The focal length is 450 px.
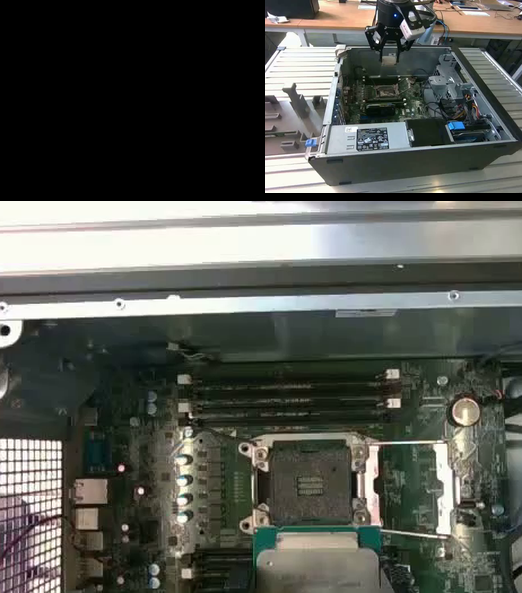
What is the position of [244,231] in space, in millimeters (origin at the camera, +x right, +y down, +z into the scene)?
(-13, -136, 373)

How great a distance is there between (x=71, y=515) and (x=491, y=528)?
0.960 ft

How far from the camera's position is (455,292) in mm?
180

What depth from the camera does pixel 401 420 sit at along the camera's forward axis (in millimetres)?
321

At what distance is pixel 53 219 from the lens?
386mm

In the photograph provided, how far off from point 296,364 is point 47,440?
0.173 metres

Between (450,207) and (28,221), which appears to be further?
(28,221)

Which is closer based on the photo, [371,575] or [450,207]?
[371,575]

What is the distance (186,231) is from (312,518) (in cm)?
25.0

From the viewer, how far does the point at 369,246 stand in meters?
0.361

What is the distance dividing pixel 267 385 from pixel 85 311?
161 millimetres

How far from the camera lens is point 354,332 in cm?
26.2

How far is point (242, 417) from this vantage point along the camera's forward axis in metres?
0.330

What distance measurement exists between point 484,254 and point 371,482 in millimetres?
203

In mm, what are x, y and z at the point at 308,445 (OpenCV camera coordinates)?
(34, 35, 323)

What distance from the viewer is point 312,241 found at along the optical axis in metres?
0.366

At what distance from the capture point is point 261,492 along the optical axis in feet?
1.055

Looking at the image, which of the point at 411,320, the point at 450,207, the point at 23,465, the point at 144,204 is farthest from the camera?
the point at 144,204

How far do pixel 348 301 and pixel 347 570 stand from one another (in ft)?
0.344

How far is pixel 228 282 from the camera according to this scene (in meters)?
0.187

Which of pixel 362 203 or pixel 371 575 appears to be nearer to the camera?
pixel 371 575

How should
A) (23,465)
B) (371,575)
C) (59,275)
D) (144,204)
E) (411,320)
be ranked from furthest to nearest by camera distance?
(144,204) → (23,465) → (411,320) → (59,275) → (371,575)

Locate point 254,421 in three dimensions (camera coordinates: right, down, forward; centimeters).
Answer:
(-0.4, 1.8, 32.9)
